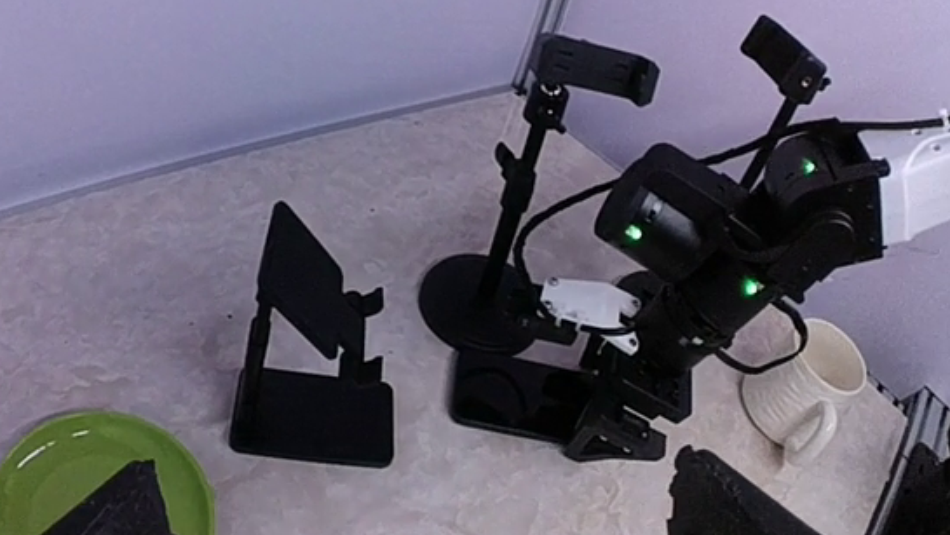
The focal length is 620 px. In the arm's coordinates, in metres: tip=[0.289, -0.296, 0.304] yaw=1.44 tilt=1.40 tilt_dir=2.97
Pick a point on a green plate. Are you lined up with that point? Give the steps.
Green plate: pixel (74, 452)
Where the gripper would land if lowered straight down: below the picture
Error right in the picture ~ -0.166 m
Error up in the picture ~ 0.129 m
Picture right, in the arm's axes = (cos(yaw), sin(yaw)) = (cos(1.44), sin(1.44)) = (0.130, 0.991)
Picture up, in the arm's axes = (-sin(yaw), cos(yaw)) = (-0.991, 0.130)
Move = error right * picture right + error up * picture up = -0.166 * (0.130, 0.991) + 0.129 * (-0.991, 0.130) = (-0.149, -0.148) m
Target = tip + move = (0.289, -0.296) + (-0.149, -0.148) = (0.140, -0.444) m
Length of the move = sqrt((-0.149)**2 + (-0.148)**2) = 0.210 m
Lined up (within 0.02 m)? 0.210 >= 0.02, so no
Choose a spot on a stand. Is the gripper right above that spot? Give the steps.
Stand: pixel (302, 417)
Where the gripper would land if lowered straight down: below the picture
Error right in the picture ~ -0.016 m
Error up in the picture ~ 0.192 m
Picture right, in the arm's axes = (cos(yaw), sin(yaw)) = (cos(1.44), sin(1.44)) = (0.130, 0.991)
Picture up, in the arm's axes = (-sin(yaw), cos(yaw)) = (-0.991, 0.130)
Move = error right * picture right + error up * picture up = -0.016 * (0.130, 0.991) + 0.192 * (-0.991, 0.130) = (-0.192, 0.009) m
Target = tip + move = (0.289, -0.296) + (-0.192, 0.009) = (0.097, -0.287) m
Length of the move = sqrt((-0.192)**2 + 0.009**2) = 0.192 m
Lined up (within 0.02 m)? 0.192 >= 0.02, so no
